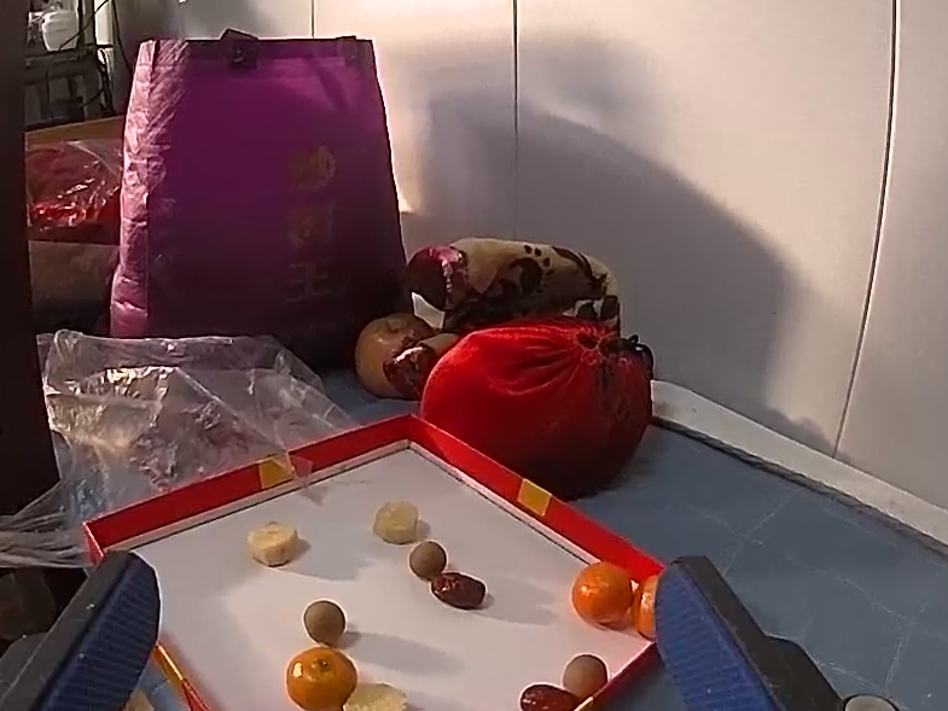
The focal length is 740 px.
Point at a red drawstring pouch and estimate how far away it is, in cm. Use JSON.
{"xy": [553, 395], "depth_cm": 51.4}
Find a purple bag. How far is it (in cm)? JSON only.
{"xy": [259, 182], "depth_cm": 59.8}
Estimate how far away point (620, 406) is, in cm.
51.5
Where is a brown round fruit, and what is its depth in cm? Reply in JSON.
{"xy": [325, 618], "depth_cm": 36.6}
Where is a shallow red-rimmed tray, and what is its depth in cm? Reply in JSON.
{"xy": [232, 618], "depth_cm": 38.5}
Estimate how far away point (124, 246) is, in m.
0.635
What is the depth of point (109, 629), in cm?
9.5
